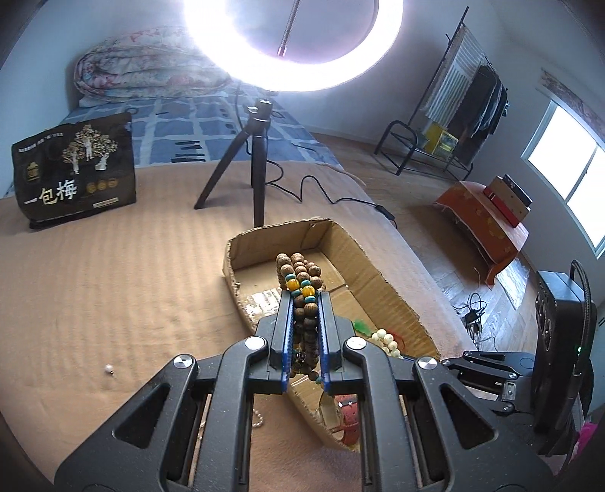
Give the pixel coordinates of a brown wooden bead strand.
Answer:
[301, 275]

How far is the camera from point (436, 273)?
1.020 meters

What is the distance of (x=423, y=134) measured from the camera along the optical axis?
5.627ft

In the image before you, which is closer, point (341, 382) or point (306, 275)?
point (341, 382)

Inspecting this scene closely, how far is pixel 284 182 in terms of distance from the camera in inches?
18.92

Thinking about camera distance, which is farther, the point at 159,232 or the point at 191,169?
the point at 191,169

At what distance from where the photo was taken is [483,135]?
1663 mm

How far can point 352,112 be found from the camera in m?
1.747

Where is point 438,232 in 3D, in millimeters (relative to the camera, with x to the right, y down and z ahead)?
(866, -42, 1322)

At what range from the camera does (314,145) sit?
0.718 m

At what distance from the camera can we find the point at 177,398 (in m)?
0.047

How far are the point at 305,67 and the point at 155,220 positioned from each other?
30.4 cm

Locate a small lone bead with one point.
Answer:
(109, 369)

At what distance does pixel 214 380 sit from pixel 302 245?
28.8cm

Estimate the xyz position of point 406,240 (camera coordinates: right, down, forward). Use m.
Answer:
(0.529, 0.003, 1.122)

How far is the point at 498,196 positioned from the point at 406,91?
4.146 feet

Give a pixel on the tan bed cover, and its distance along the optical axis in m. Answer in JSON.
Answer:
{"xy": [114, 273], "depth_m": 0.227}

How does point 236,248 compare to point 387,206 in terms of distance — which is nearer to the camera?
point 236,248

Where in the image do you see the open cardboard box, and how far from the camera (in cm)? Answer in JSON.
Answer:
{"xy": [360, 272], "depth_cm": 31.9}

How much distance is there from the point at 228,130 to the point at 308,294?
67.3 centimetres

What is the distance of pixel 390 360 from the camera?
0.074 m
